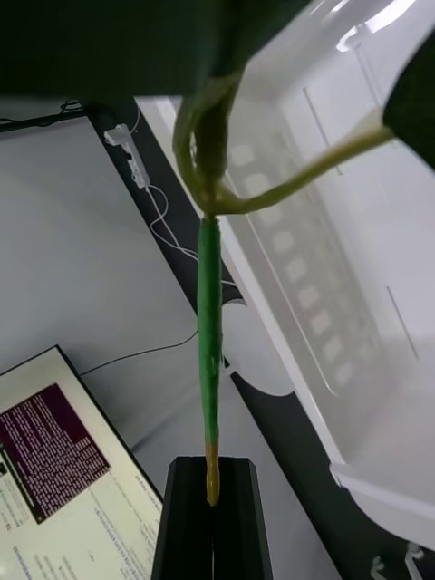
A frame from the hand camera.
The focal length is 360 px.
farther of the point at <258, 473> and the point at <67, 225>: the point at <258, 473>
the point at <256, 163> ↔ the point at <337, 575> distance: 10 feet
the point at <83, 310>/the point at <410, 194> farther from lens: the point at <83, 310>
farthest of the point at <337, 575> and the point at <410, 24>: the point at <337, 575>
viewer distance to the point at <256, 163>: 1 foot
